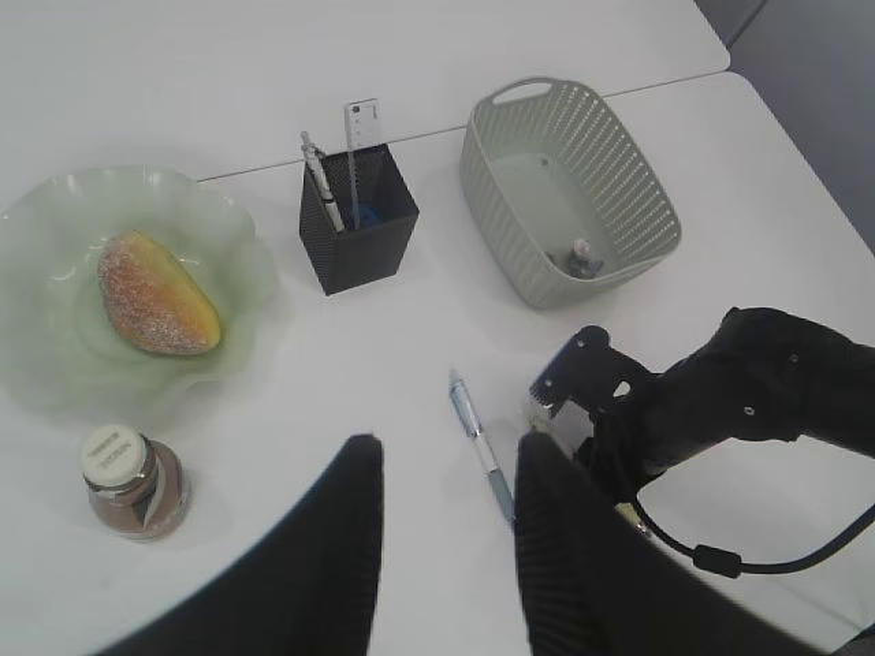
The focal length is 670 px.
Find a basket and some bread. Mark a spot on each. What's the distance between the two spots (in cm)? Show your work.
Basket: pixel (554, 171), depth ≈ 74.8 cm
Bread: pixel (156, 306), depth ≈ 51.0 cm
Gap in the image plane ≈ 37.2 cm
Depth gap = 74.8 - 51.0 = 23.8 cm
Straight-line distance = √(gap in the image plane² + depth gap²) = √(37.2² + 23.8²) = 44.2 cm
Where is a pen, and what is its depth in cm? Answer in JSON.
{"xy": [462, 403], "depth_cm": 59.5}
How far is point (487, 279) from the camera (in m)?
0.669
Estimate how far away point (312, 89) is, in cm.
72.2
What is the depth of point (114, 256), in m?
0.523
